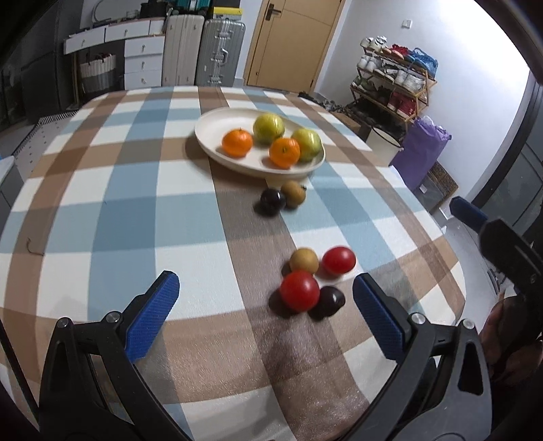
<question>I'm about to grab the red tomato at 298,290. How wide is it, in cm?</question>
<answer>About 3 cm across.</answer>
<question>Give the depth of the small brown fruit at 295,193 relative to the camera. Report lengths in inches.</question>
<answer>Looks like 10 in.</answer>
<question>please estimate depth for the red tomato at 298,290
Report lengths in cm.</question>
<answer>The camera is 17 cm from the red tomato at 298,290.</answer>
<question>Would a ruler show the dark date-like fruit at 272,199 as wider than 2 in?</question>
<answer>no</answer>
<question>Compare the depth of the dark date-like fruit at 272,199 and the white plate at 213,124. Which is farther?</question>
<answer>The white plate is more distant.</answer>
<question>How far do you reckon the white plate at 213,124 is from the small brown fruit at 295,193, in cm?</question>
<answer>Straight line: 22 cm.</answer>
